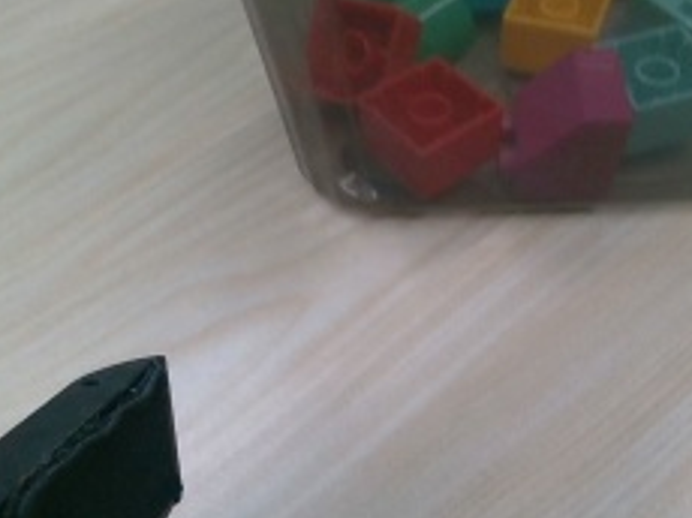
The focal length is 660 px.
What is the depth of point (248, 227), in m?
0.211
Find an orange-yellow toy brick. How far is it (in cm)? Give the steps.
Position in the image: (555, 31)
Edges: (503, 33), (600, 33)
Apparent span = 600 - 503 = 97 px
Actual span ~ 2.2 cm
Depth = focal length * actual span / apparent span = 660 * 2.2 / 97 = 15.0 cm
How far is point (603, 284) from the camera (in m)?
0.194
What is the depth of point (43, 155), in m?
0.233
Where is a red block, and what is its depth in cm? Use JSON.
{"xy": [431, 118], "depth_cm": 17.2}
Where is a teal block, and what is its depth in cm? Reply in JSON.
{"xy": [675, 76], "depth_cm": 15.9}
